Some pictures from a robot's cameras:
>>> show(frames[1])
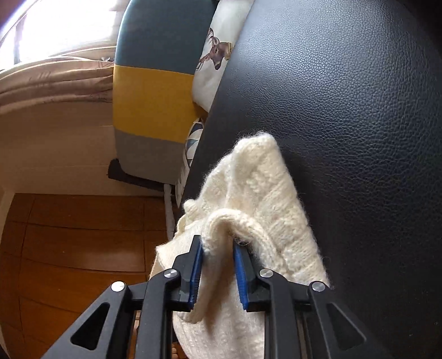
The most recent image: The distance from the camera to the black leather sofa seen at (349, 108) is 0.07 m.
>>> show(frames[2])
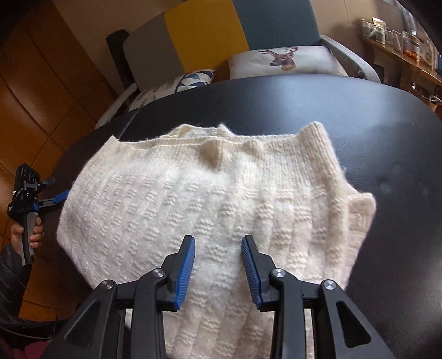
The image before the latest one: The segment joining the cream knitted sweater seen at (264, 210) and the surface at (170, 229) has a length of 0.98 m.
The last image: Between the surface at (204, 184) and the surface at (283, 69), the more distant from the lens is the surface at (283, 69).
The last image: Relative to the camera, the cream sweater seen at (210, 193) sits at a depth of 0.17 m.
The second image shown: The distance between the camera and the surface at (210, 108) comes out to 0.35 m.
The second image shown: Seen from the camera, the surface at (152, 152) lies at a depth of 0.26 m.
